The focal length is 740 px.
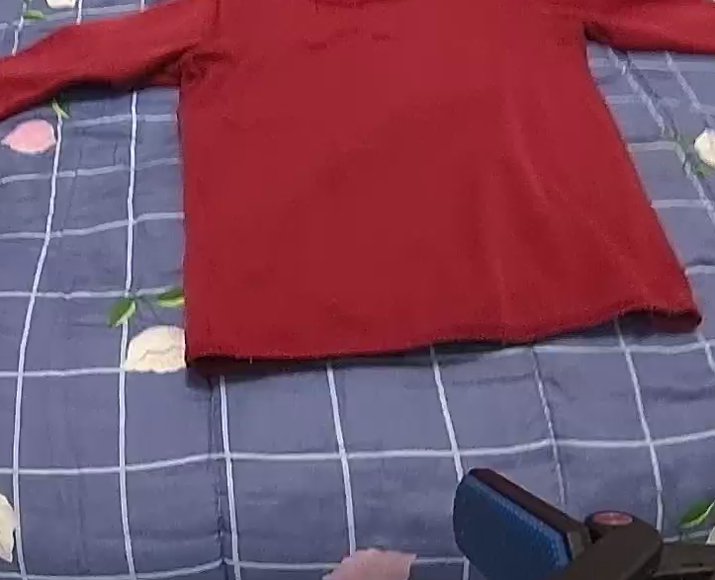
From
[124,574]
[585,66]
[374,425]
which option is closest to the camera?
[124,574]

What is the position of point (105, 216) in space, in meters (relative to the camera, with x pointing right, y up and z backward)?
(-0.189, 0.056, -0.530)

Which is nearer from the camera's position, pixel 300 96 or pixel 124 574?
pixel 124 574

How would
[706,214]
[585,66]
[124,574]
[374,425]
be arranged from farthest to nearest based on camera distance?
[585,66], [706,214], [374,425], [124,574]

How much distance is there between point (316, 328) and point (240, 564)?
0.508 ft

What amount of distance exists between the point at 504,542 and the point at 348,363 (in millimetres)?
344

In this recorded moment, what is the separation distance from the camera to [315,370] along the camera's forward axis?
45.7 centimetres

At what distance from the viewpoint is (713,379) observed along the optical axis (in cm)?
46.2

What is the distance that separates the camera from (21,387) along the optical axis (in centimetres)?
43.4

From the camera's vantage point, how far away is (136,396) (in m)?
0.439

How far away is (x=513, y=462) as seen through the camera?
43.3 cm

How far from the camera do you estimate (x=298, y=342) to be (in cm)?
45.9

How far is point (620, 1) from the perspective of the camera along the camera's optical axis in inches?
28.52

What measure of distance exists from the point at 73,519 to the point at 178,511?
0.064 metres

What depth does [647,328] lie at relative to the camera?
484 millimetres

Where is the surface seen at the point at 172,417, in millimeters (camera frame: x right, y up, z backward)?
(-111, -78, -433)

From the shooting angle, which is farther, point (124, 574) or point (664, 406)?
point (664, 406)

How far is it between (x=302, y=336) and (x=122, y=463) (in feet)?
0.449

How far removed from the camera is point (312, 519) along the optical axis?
16.09 inches

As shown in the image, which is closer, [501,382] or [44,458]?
[44,458]

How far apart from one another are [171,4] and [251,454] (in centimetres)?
49.5

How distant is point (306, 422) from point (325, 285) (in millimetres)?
98

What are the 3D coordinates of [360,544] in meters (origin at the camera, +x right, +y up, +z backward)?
(0.005, -0.147, -0.409)
